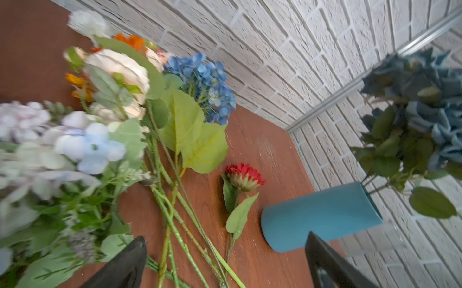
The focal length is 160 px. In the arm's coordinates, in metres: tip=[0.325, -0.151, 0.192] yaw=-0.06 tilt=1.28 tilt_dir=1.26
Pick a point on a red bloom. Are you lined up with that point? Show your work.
Red bloom: at (244, 177)
Going straight down, the gripper lands at: (132, 276)
Offset right in the picture: about 0.151 m
Offset up in the picture: about 0.162 m
Picture right, in the arm's axes = (cos(yaw), sin(yaw)) = (cos(-0.06), sin(-0.06)) = (0.998, -0.060)
Picture up, in the arm's axes = (-sin(yaw), cos(yaw)) = (0.060, 0.998)
Move = offset right * picture right + offset up * picture up = 0.151 * (0.998, -0.060) + 0.162 * (0.060, 0.998) = (0.160, 0.153) m
Target = tip + move = (0.325, -0.151) + (0.160, 0.153) = (0.485, 0.002) m
Length of the move = sqrt(0.160^2 + 0.153^2) = 0.221 m
Lined up (within 0.02 m)? 0.221 >= 0.02, so no
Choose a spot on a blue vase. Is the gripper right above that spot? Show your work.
Blue vase: at (334, 212)
Going straight down, the gripper lands at: (132, 276)
Offset right in the picture: about 0.268 m
Offset up in the picture: about 0.088 m
Picture right, in the arm's axes = (cos(yaw), sin(yaw)) = (cos(-0.06), sin(-0.06)) = (0.998, -0.060)
Picture up, in the arm's axes = (-sin(yaw), cos(yaw)) = (0.060, 0.998)
Move = offset right * picture right + offset up * picture up = 0.268 * (0.998, -0.060) + 0.088 * (0.060, 0.998) = (0.273, 0.072) m
Target = tip + move = (0.325, -0.151) + (0.273, 0.072) = (0.598, -0.079) m
Length of the move = sqrt(0.273^2 + 0.072^2) = 0.282 m
Lined up (within 0.02 m)? 0.282 >= 0.02, so no
